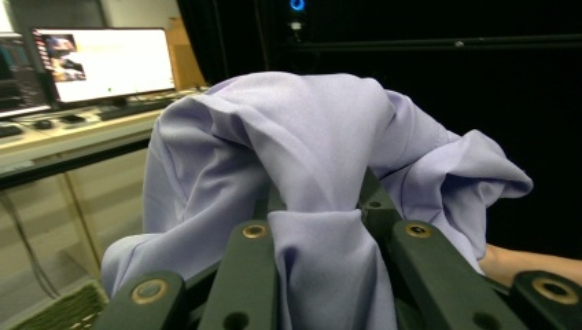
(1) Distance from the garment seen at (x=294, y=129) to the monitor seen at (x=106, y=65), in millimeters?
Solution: 1834 millimeters.
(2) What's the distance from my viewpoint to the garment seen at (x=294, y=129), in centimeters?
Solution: 9 centimeters.
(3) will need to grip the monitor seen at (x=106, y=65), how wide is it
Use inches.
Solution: 14 inches.
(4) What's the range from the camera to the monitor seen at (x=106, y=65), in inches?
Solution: 61 inches.
